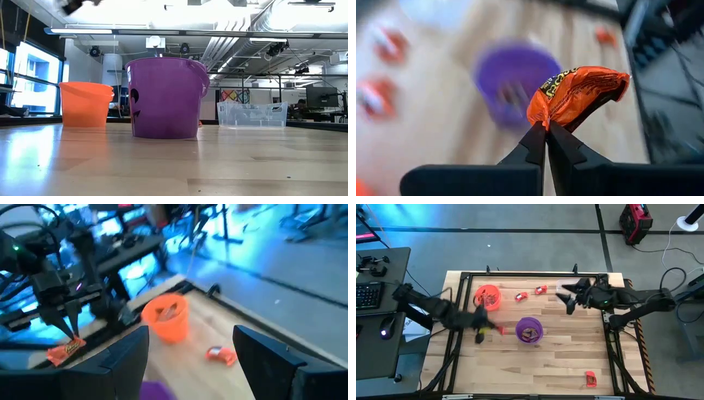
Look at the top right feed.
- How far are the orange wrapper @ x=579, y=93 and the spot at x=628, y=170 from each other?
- 8.1 cm
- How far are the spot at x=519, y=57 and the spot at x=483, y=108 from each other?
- 12.6 cm
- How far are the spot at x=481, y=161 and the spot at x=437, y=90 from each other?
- 17.0 cm
